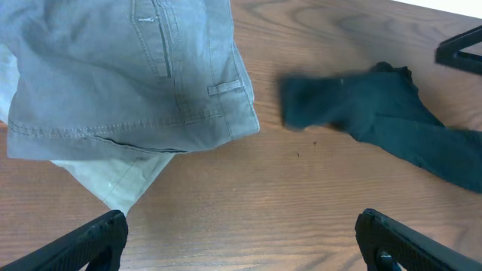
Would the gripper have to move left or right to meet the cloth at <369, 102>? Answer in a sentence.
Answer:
I'm going with right.
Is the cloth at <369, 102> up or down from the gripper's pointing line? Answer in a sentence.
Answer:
Move the gripper down.
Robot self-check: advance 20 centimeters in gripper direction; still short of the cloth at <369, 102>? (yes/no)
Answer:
Yes
